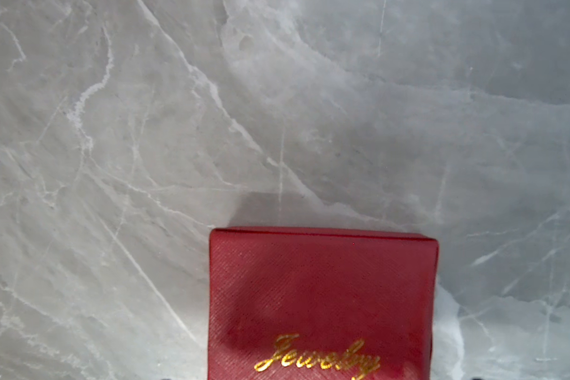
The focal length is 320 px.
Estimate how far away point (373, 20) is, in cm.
13.4
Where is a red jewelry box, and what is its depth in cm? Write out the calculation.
Position in the image: (322, 298)
Opposite edges: (208, 357), (429, 364)
Size in the image = sqrt((429 - 208)^2 + (364 - 357)^2) = 221 px
Actual size: about 8.2 cm
Distance = focal length * actual size / size in the image = 320 * 8.2 / 221 = 11.9 cm
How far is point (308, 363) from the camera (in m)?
0.117
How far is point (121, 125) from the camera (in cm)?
13.8
